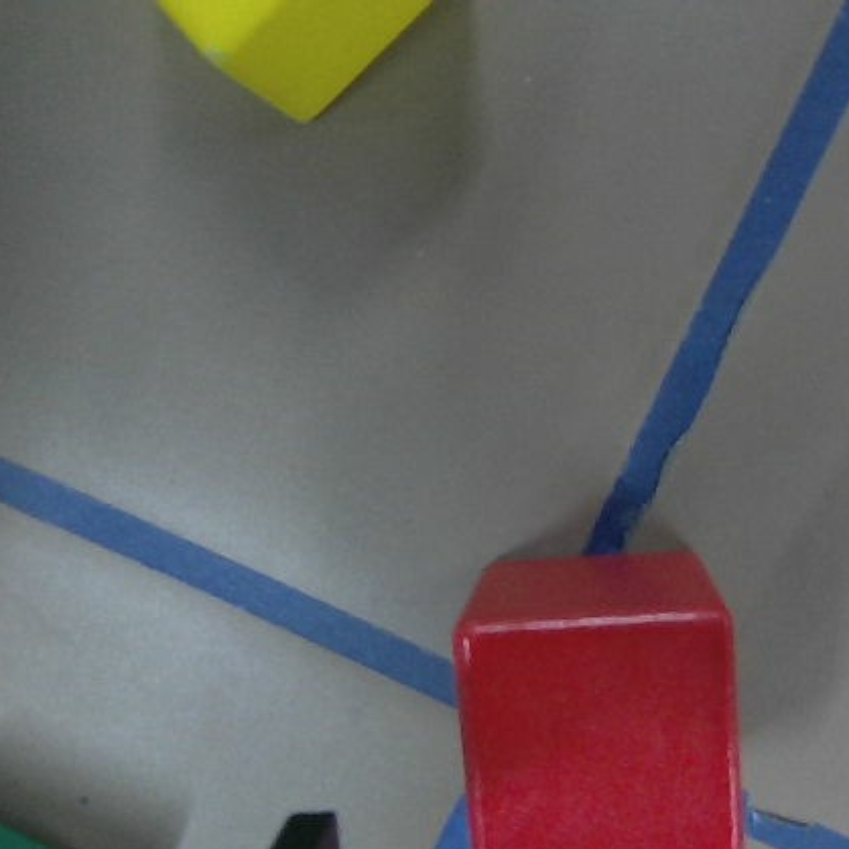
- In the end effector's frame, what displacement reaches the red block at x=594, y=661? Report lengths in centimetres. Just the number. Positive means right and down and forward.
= [-0.4, -2.7, +0.7]
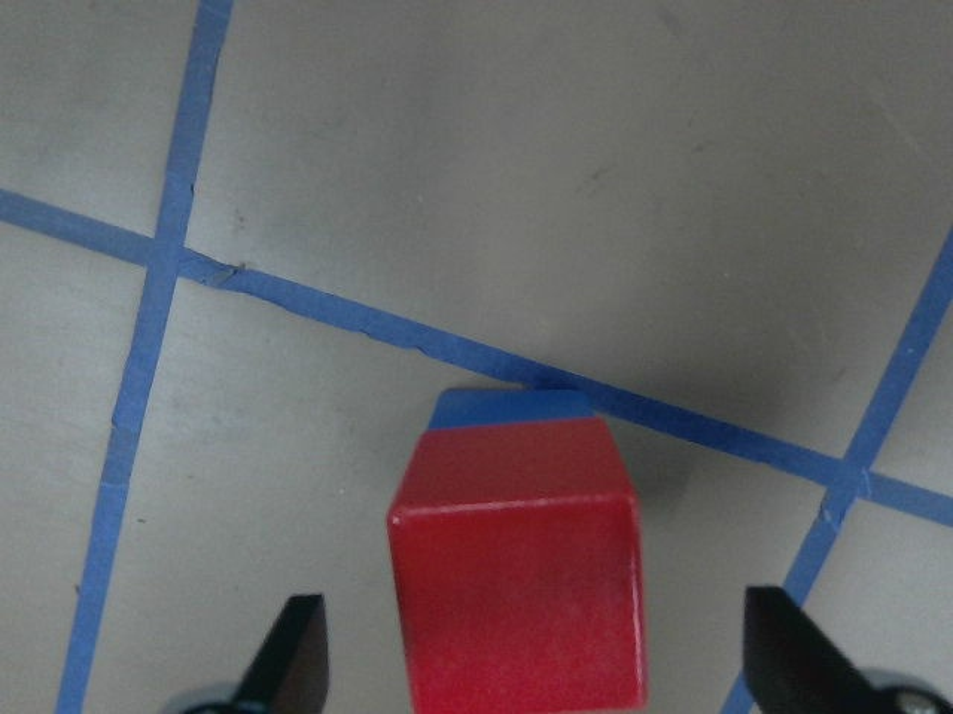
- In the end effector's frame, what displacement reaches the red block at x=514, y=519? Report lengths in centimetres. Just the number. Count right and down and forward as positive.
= [-0.5, -2.8, -2.0]
